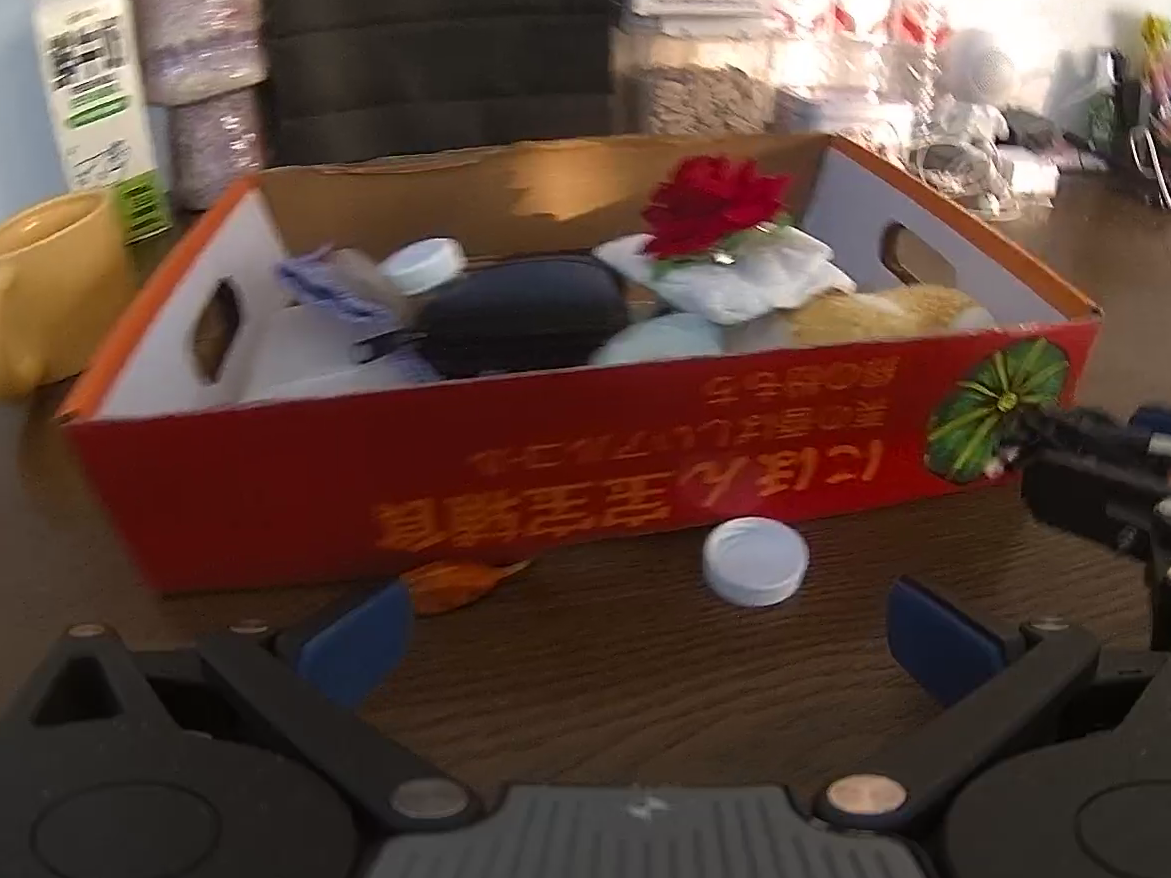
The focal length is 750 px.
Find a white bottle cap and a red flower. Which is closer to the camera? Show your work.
White bottle cap: at (753, 560), depth ≈ 21.6 cm
Red flower: at (721, 208), depth ≈ 25.7 cm
Comparison: 21.6 < 25.7
Answer: white bottle cap
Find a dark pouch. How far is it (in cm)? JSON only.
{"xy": [521, 320], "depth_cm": 23.1}
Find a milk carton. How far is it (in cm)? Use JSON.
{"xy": [93, 80], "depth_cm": 38.4}
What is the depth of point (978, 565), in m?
0.226
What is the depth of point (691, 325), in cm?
23.5
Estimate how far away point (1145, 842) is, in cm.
4.4
